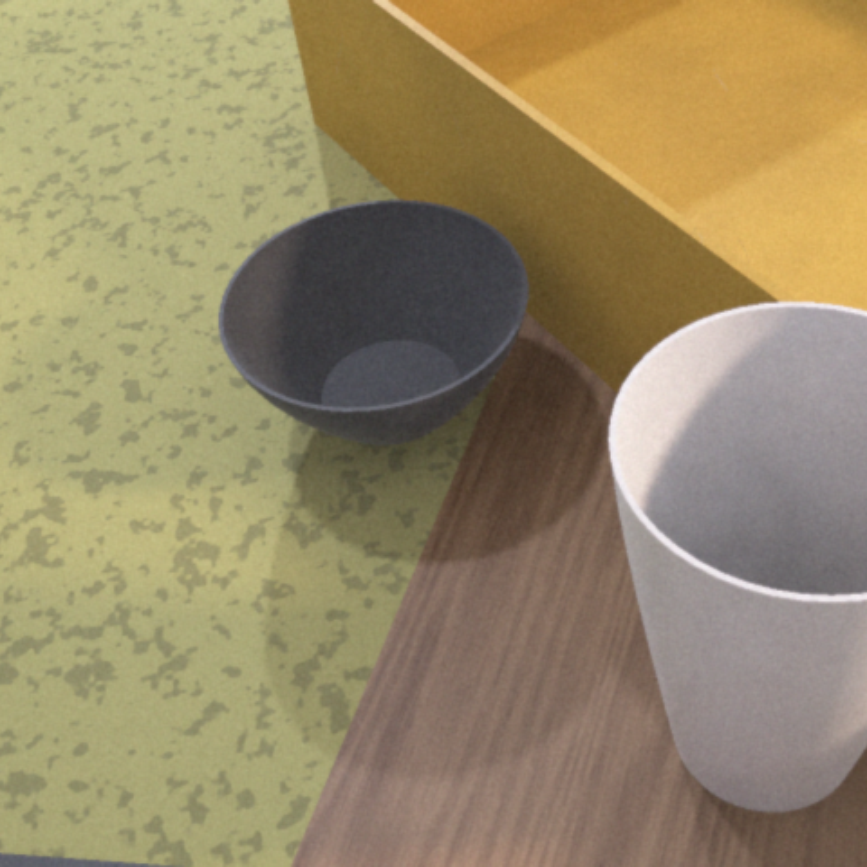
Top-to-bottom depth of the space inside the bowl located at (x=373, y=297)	0.04 m
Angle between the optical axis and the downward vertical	43 degrees
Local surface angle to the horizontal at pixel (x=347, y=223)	73 degrees
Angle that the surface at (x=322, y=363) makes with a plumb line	40 degrees
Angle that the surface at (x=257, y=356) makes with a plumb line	29 degrees
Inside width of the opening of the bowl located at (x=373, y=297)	0.09 m
